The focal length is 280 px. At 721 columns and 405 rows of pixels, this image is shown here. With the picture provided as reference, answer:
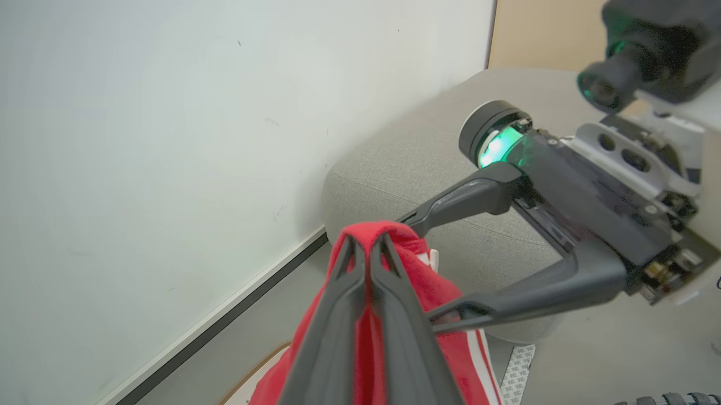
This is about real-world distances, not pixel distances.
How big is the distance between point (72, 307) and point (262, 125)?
1.573 feet

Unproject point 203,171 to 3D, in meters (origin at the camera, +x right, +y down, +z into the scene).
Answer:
(-0.315, -0.085, 0.544)

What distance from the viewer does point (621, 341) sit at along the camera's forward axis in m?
0.58

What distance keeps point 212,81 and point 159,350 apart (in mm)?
575

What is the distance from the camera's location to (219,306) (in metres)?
0.67

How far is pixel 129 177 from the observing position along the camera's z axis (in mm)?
453

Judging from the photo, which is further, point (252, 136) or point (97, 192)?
point (252, 136)

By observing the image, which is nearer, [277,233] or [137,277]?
[137,277]

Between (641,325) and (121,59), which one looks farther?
(641,325)

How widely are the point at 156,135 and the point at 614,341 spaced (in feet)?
3.33

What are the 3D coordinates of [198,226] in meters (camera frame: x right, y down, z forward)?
(-0.340, 0.027, 0.571)

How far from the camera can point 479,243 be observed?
477mm

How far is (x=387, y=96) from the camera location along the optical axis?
3.005ft

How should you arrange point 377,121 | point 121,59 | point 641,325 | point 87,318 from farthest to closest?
point 377,121 > point 641,325 > point 87,318 > point 121,59

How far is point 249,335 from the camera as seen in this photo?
0.71 metres

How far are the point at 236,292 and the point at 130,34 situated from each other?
1.846ft

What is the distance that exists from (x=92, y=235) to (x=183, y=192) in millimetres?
156

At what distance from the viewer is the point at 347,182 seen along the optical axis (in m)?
0.67

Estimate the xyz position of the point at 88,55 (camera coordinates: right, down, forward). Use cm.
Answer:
(-38.9, -22.7, 36.9)

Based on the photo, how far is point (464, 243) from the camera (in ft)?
1.61

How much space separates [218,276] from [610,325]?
920 mm

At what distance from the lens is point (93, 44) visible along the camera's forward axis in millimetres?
369

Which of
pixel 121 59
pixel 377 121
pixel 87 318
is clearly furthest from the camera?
pixel 377 121
